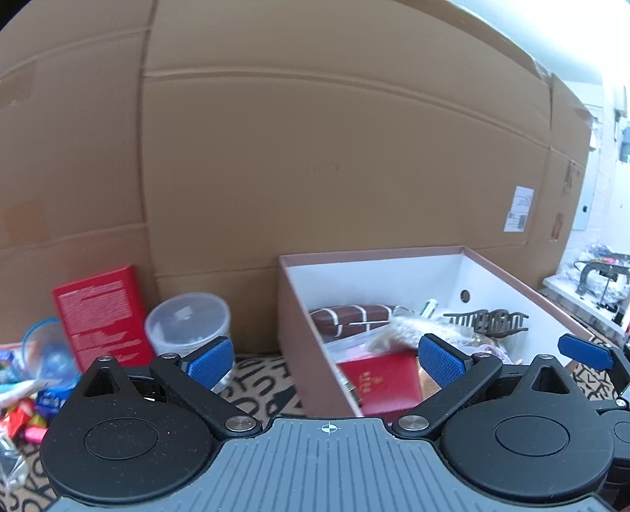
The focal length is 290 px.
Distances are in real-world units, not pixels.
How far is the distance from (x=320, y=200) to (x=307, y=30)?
195mm

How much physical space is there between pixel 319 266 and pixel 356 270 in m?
0.052

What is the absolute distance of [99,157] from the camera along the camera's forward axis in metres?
0.216

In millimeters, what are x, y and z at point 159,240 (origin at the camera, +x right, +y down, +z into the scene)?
(-180, -29, 280)

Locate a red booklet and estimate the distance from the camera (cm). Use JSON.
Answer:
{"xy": [384, 380], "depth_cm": 23.8}

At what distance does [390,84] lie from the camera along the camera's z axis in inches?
11.26

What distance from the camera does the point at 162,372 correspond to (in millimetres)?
81

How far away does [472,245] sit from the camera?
45.6 cm

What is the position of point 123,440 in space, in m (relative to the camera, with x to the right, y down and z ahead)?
(-0.042, 0.036, 0.042)

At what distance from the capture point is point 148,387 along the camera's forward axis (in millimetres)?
81

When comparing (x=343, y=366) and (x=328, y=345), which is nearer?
(x=343, y=366)

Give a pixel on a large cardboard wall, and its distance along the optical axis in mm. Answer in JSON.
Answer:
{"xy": [315, 158], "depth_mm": 301}

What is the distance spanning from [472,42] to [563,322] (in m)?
0.401

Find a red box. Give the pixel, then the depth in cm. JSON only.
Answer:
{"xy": [102, 315], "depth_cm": 23.7}

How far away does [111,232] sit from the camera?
0.253 m

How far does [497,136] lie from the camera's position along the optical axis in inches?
14.68

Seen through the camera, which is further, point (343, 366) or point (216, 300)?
point (216, 300)

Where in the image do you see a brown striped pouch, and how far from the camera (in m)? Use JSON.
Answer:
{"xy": [351, 317], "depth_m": 0.347}

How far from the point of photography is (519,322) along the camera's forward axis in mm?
314

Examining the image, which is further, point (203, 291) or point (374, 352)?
point (203, 291)

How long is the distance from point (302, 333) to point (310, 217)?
0.451ft

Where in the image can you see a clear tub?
(189,323)
